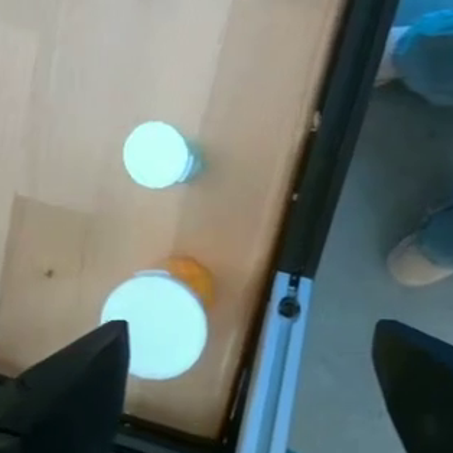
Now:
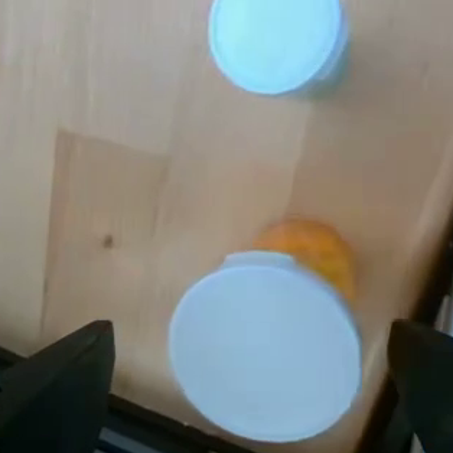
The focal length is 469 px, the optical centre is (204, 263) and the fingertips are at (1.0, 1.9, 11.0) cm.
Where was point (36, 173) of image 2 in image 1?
out of view
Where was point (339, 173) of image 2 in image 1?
[203, 228]
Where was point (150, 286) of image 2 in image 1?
[78, 305]
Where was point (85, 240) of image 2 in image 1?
[32, 273]
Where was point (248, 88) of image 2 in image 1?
[144, 184]
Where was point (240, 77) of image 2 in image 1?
[139, 178]
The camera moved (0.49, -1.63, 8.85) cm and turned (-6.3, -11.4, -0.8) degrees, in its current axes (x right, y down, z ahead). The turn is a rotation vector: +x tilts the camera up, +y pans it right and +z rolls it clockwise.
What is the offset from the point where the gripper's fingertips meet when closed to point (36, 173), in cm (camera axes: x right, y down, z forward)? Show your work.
In image 1: out of view, so can't triangulate
Depth: about 19.2 cm
Right of the camera = (x - centre x) * depth / focal length = (36 - 204) * 19.2 / 469 = -6.9 cm
Down from the camera = (y - centre y) * depth / focal length = (173 - 263) * 19.2 / 469 = -3.7 cm
From the fingertips = (right, down, depth) - fingertips = (-6.9, -3.7, 19.2) - (1.0, 1.9, 11.0) = (-7.9, -5.6, 8.2) cm
Would the fingertips close on that exact spot? no
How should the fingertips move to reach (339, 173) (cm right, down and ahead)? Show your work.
In image 1: (203, 228)
Lens distortion: small
Without the rotation = (203, 228) rotated by (6.3, 11.4, 0.8) degrees = (299, 175)
Parallax in x = 299 - 339 = -40 px
Pixels from centre = 299 - 204 = 95 px
Depth = (focal length * move right - pixels from centre * move ahead) / parallax = (469 * 0.49 - 95 * 8.85) / (-40) = (229.81 - 840.75) / (-40) = -610.94 / (-40) = 15.3 cm
Right of the camera = (x - centre x) * depth / focal length = (339 - 204) * 15.3 / 469 = 4.4 cm
Down from the camera = (y - centre y) * depth / focal length = (173 - 263) * 15.3 / 469 = -2.9 cm
From the fingertips = (right, down, depth) - fingertips = (4.4, -2.9, 15.3) - (1.0, 1.9, 11.0) = (3.4, -4.8, 4.3) cm
Would the fingertips close on that exact spot? no
